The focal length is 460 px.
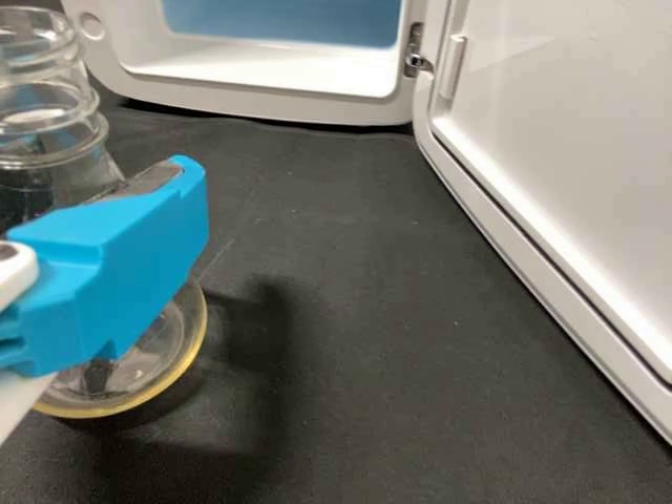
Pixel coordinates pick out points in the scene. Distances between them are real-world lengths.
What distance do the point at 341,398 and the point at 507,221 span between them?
13.4cm

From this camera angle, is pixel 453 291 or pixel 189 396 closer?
pixel 189 396

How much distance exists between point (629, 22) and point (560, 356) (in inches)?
5.44

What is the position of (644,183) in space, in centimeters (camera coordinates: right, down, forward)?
(11.5, -2.5, 17.3)

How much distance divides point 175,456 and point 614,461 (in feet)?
0.532

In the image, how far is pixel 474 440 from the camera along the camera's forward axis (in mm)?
176

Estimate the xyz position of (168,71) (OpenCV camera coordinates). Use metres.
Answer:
(-0.135, -0.144, 0.372)

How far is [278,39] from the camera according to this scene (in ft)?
1.376

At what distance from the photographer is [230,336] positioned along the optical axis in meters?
0.209

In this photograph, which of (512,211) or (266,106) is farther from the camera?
(266,106)

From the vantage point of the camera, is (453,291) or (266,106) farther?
(266,106)

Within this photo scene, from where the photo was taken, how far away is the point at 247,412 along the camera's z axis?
0.595ft

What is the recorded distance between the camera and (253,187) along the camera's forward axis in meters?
0.306

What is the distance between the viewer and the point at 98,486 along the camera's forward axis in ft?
0.518

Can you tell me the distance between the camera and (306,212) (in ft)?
0.941

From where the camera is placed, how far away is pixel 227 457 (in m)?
0.168

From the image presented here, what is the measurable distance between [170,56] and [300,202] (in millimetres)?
201
